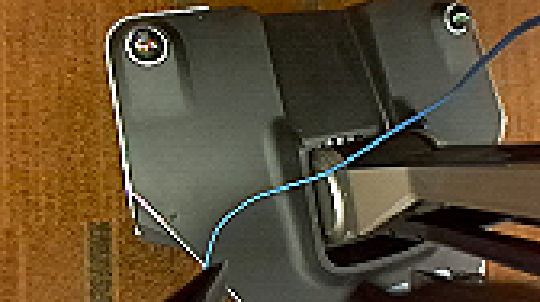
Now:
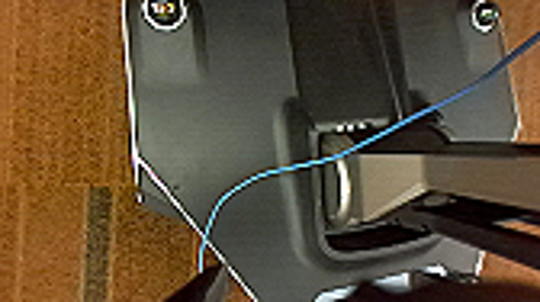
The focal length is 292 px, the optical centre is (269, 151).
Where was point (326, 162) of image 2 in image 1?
[318, 178]
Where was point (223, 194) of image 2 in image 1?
[220, 220]
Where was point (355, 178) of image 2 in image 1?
[347, 193]
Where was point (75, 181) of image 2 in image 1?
[73, 219]
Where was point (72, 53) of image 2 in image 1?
[61, 92]
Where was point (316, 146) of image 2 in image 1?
[307, 163]
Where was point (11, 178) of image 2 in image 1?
[9, 221]
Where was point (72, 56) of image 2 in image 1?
[62, 95]
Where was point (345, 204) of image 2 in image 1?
[340, 218]
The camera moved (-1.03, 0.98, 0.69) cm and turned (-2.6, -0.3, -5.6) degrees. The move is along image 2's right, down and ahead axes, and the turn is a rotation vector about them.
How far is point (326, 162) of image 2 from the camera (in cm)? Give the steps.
Same point in image 1: (318, 178)
Lens distortion: small
Without the rotation = (318, 178) rotated by (2.6, 0.3, 5.6) degrees = (317, 169)
Disparity in x = 317 - 326 = -9 px, too small to triangulate
Depth by eye ≈ 34.9 cm
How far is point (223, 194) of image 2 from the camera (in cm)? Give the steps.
Same point in image 1: (220, 220)
Lens distortion: small
Without the rotation = (220, 220) rotated by (2.6, 0.3, 5.6) degrees = (216, 201)
Disparity in x = 216 - 223 = -7 px, too small to triangulate
Depth by eye ≈ 37.3 cm
